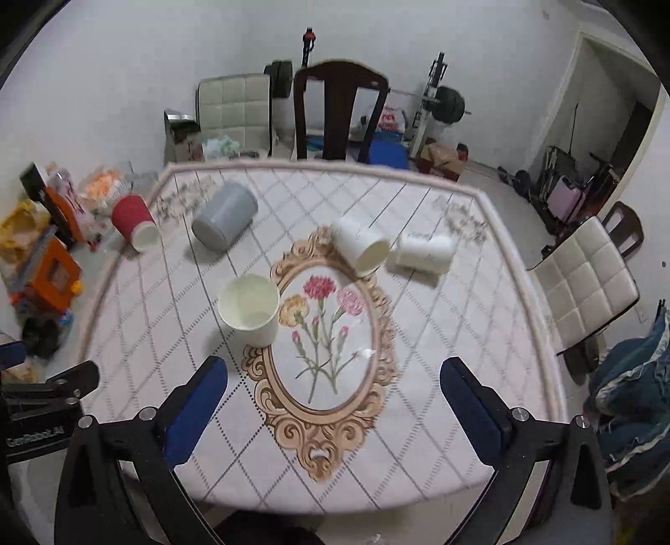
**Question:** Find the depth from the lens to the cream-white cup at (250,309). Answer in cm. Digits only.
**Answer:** 31.5

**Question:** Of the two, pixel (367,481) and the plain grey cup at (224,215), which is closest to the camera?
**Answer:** pixel (367,481)

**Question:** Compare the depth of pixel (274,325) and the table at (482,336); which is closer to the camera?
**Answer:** pixel (274,325)

